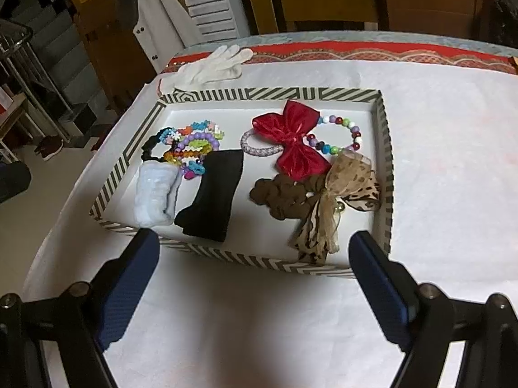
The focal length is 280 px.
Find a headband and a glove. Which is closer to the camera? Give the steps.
Headband: at (214, 194), depth: about 28.0 cm
Glove: at (214, 66), depth: about 50.5 cm
Compare the depths: 28.0 < 50.5
Answer: headband
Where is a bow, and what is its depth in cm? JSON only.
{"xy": [298, 140], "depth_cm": 31.5}
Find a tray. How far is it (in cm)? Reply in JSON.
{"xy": [385, 138], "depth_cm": 28.0}
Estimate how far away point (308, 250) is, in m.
0.23
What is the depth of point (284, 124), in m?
0.33
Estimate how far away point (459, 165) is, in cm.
26.1
